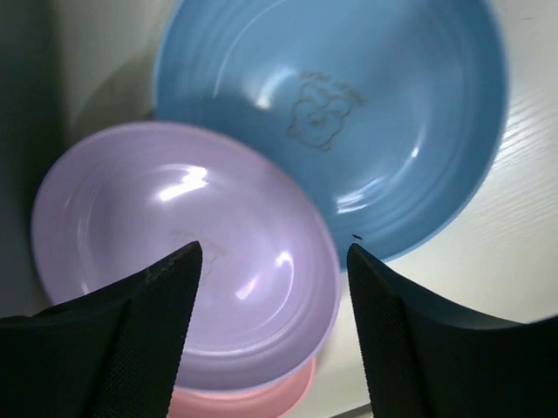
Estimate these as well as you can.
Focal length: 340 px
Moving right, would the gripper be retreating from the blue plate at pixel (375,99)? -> Nope.
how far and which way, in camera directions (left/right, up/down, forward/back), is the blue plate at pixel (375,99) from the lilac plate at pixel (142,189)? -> 144 mm right / 54 mm up / 9 mm back.
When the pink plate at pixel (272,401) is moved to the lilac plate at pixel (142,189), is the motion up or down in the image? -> Up.
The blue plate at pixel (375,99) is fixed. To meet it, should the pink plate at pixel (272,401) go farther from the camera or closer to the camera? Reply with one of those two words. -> Closer.
